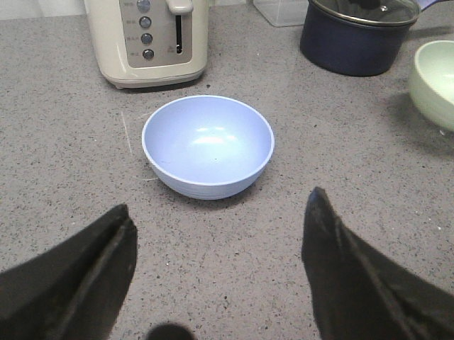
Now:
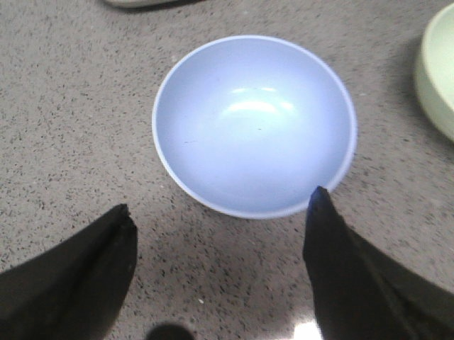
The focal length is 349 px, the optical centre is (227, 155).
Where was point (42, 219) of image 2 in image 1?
[49, 212]
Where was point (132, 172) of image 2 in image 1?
[121, 183]
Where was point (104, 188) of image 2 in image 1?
[99, 193]
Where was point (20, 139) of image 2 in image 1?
[39, 162]
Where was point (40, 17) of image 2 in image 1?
[64, 93]
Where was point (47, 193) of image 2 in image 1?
[55, 195]
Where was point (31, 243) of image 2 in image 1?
[38, 227]
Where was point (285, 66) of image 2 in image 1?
[231, 114]
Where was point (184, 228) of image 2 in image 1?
[157, 218]
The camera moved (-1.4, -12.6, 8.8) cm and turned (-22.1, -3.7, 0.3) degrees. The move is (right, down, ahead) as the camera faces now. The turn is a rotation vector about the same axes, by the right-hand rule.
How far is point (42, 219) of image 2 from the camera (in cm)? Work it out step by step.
Match in image 1: (49, 212)
Lens distortion: small
With the camera's turn undone = (49, 212) rotated by (22.1, 3.7, -0.3) degrees = (75, 77)
Shift in y = 77 − 219 = -142 px
Pixels from centre = 77 − 155 = -78 px
Depth = (focal length × move down − pixels from centre × move ahead) ÷ shift = (349 × (-12.6) − (-78) × 8.8) ÷ (-142) = (-4397.4 − (-686.4)) ÷ (-142) = -3711 ÷ (-142) = 26.1 cm
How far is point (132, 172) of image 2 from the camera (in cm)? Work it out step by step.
Match in image 1: (121, 183)
Lens distortion: small
With the camera's turn undone = (121, 183) rotated by (22.1, 3.7, -0.3) degrees = (141, 46)
Shift in y = 46 − 172 = -126 px
Pixels from centre = 46 − 155 = -109 px
Depth = (focal length × move down − pixels from centre × move ahead) ÷ shift = (349 × (-12.6) − (-109) × 8.8) ÷ (-126) = (-4397.4 − (-959.2)) ÷ (-126) = -3438.2 ÷ (-126) = 27.3 cm
